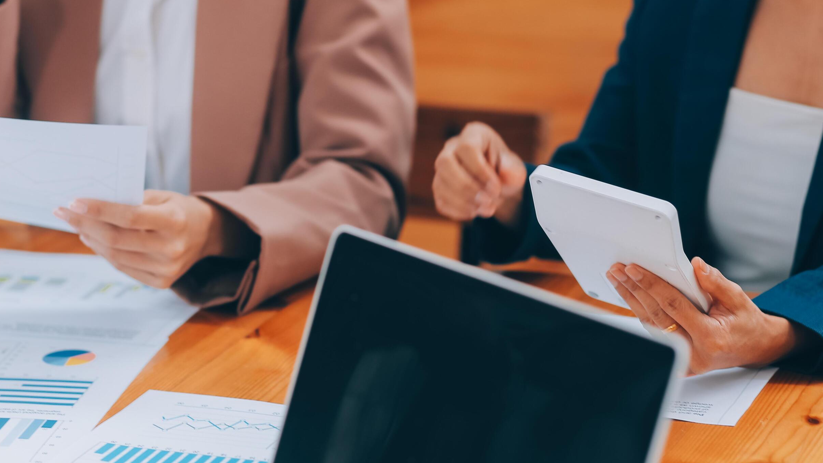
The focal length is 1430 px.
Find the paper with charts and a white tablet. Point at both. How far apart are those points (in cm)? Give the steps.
Paper with charts: at (5, 296), depth ≈ 133.9 cm
White tablet: at (612, 233), depth ≈ 110.9 cm
Difference across the image ≈ 51.8 cm
Depth difference = 133.9 − 110.9 = 23.0 cm
Total distance = √(difference across the image² + depth difference²) = √(51.8² + 23.0²) = 56.7 cm
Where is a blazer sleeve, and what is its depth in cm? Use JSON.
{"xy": [332, 117], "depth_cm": 147.6}
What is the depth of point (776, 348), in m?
1.155
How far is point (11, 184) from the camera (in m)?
1.227
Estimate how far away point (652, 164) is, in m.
1.464
